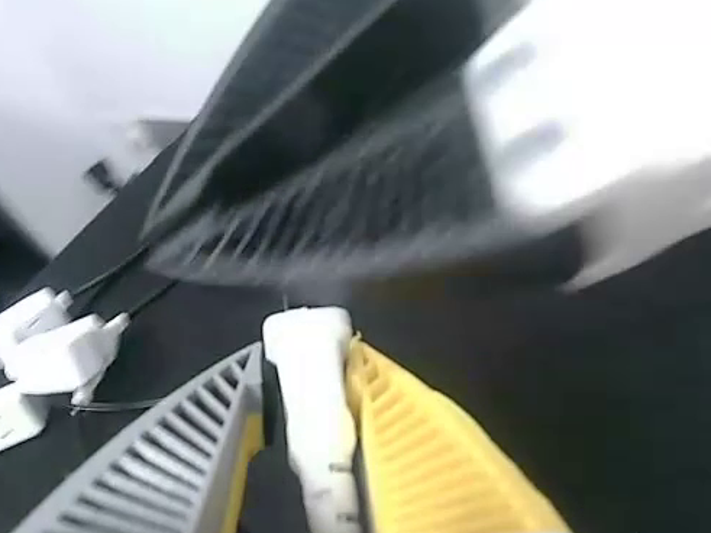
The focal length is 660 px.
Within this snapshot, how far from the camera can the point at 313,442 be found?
0.12 meters

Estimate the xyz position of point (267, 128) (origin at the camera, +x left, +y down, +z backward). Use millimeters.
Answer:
(14, -22, -104)

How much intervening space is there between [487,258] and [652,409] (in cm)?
23.0

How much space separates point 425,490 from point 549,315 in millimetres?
248

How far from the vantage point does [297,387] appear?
0.12m

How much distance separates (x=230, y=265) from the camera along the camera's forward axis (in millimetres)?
103

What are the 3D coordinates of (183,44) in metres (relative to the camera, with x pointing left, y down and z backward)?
(0.299, -0.386, -1.118)

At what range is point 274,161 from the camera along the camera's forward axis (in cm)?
10.6

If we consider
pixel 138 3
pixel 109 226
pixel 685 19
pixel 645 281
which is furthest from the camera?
pixel 138 3

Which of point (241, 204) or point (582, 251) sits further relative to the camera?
point (241, 204)

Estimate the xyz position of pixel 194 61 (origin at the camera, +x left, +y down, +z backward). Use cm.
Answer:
(28.3, -36.2, -113.7)

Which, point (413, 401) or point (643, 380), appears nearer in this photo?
point (413, 401)

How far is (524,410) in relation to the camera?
11.75 inches

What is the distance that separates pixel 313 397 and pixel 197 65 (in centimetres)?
112.2

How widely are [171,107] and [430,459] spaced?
128.0cm

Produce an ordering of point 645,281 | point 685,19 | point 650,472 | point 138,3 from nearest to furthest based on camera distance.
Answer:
point 685,19 → point 650,472 → point 645,281 → point 138,3

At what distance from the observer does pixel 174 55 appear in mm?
1150

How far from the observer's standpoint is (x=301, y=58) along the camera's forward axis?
0.11 metres

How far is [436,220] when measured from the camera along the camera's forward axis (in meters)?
0.09

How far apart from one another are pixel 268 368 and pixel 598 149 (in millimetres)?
74

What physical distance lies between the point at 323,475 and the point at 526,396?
0.21 metres

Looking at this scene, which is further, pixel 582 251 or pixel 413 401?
pixel 413 401

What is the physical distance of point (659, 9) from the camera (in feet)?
0.22
